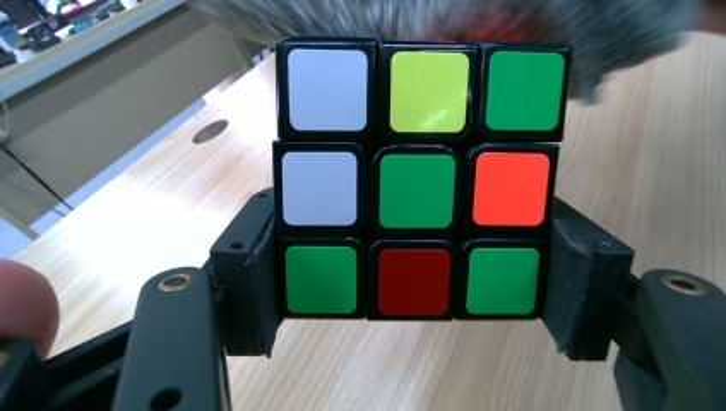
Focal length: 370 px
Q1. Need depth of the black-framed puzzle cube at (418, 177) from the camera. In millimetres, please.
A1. That's 81 millimetres.

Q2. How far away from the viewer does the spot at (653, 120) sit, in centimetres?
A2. Its depth is about 23.1 centimetres.

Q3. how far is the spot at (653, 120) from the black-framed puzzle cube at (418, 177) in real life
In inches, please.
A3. 9.1 inches

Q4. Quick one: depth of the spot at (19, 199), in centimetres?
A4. Estimated at 118.2 centimetres.

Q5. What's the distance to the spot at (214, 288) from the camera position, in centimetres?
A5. 7.3 centimetres, roughly.

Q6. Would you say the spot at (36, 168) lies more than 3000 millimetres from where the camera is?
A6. no

